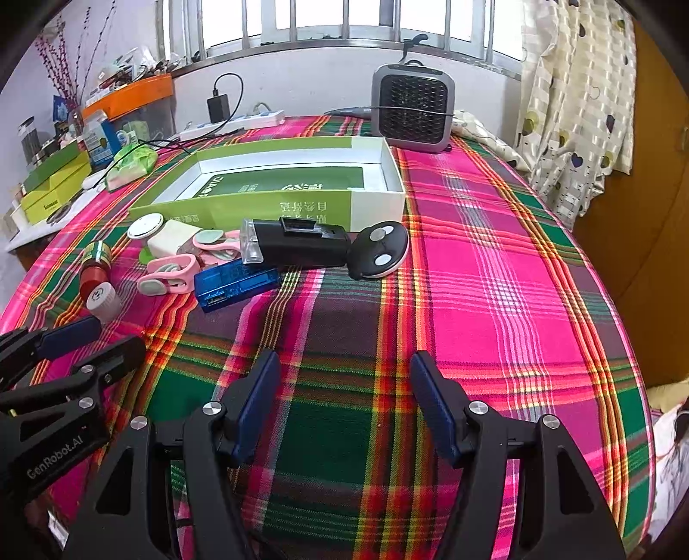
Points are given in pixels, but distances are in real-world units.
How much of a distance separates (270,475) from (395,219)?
0.573 feet

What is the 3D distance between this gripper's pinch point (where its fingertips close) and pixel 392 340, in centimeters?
2.7

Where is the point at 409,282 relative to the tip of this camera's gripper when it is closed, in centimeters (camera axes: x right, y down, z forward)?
(4.1, -4.1, 3.3)

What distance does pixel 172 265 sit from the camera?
15.6 cm

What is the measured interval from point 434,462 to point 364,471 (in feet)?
0.100

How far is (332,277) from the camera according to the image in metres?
0.166

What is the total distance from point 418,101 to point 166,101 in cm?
72.7

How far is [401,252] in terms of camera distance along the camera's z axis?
0.150 meters

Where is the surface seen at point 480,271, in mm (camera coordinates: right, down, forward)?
(97, -13, 169)

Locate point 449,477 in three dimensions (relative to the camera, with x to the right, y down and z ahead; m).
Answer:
(0.045, 0.079, 0.085)

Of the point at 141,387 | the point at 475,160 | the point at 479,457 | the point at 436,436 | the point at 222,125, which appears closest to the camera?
the point at 479,457

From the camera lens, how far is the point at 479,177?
289 mm

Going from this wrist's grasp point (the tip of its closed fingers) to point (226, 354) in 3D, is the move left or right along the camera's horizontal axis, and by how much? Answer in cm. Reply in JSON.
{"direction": "left", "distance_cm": 6.2}

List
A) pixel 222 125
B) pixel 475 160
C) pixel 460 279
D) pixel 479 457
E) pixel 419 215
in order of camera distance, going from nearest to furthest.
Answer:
1. pixel 479 457
2. pixel 460 279
3. pixel 419 215
4. pixel 475 160
5. pixel 222 125

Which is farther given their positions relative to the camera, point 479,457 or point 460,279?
point 460,279

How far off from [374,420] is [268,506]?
61 mm

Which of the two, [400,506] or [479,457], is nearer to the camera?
[479,457]

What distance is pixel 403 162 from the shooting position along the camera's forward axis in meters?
0.299

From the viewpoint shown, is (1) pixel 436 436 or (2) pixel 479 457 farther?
(1) pixel 436 436

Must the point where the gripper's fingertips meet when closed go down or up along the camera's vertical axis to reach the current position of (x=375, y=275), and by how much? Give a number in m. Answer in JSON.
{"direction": "up", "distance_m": 0.045}

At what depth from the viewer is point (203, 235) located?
166 mm

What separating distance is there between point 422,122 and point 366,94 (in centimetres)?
41.2

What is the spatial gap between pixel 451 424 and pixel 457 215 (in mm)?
199

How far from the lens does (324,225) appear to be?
0.547ft

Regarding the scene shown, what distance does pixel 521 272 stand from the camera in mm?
169

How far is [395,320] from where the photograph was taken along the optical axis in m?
0.143

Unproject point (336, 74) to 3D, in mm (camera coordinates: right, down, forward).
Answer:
(-16, -577, 540)
